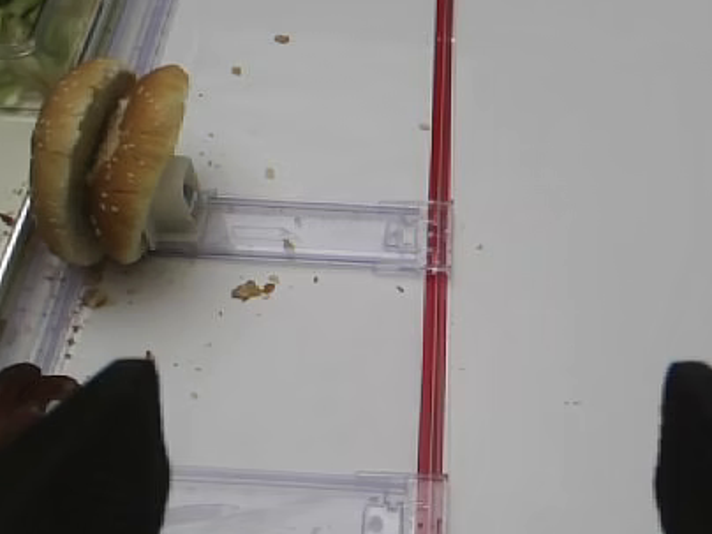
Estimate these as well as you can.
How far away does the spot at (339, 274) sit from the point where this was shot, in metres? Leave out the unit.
0.40
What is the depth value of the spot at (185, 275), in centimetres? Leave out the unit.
40
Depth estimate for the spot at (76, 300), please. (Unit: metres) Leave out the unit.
0.39
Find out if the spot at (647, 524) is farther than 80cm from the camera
No
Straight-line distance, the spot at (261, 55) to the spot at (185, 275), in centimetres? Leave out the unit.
14
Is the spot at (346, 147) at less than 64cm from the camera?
Yes
